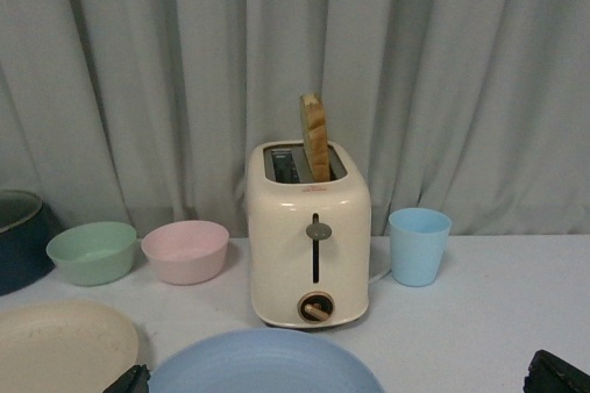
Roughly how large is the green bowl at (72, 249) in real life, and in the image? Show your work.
Physical span ≈ 10.7 cm
Endpoints: (51, 260), (136, 248)
Span in pixels = √((136 - 51)² + (260 - 248)²) = 86 px
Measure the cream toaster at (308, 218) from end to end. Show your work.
Physical span ≈ 19.9 cm
Endpoints: (306, 159), (314, 327)
Span in pixels = √((314 - 306)² + (327 - 159)²) = 168 px
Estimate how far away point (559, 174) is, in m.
0.64
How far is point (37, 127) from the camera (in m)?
0.60
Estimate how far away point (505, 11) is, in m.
0.52
